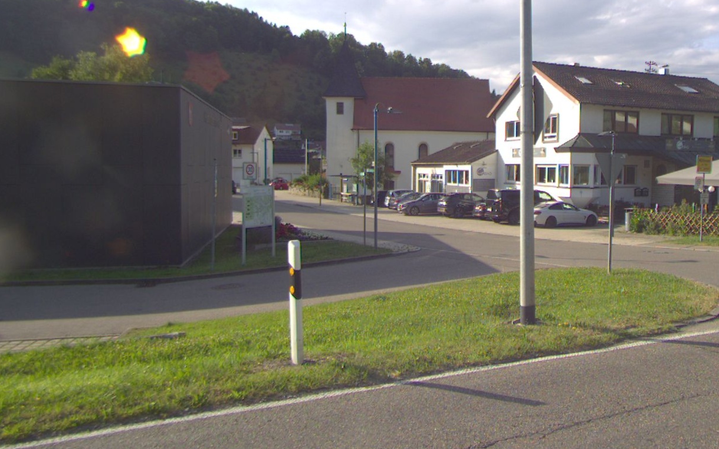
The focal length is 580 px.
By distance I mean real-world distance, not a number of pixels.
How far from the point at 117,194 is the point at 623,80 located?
32.1 m

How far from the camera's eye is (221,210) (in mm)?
31068

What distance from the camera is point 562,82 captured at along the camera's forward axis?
3469 centimetres

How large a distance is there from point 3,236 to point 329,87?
174 ft

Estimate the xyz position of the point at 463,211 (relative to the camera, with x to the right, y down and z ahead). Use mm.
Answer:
(7275, -818, 39542)

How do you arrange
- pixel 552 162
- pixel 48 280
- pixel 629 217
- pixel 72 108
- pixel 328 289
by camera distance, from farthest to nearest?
1. pixel 552 162
2. pixel 629 217
3. pixel 72 108
4. pixel 48 280
5. pixel 328 289

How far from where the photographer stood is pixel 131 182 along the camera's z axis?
19695 millimetres

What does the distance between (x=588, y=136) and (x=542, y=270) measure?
76.8 ft

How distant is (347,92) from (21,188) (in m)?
52.6

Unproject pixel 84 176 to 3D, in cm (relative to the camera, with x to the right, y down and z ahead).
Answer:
(-853, -149, 1954)

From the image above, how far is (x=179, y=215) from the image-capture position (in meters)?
20.1

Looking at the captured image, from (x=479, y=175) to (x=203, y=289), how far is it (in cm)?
3149

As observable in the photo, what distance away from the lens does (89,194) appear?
1963 centimetres

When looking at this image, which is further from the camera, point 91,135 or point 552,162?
point 552,162

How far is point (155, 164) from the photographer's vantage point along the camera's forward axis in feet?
64.7

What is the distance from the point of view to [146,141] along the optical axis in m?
19.6

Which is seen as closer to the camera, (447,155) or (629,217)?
(629,217)

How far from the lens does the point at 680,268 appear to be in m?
12.5

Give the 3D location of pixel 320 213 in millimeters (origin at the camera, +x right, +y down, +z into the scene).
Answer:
(-2515, -764, 40105)

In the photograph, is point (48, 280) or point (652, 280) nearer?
point (652, 280)

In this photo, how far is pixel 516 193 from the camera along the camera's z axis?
6699mm

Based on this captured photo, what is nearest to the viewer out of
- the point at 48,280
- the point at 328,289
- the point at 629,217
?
the point at 328,289

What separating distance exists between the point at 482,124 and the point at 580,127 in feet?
107
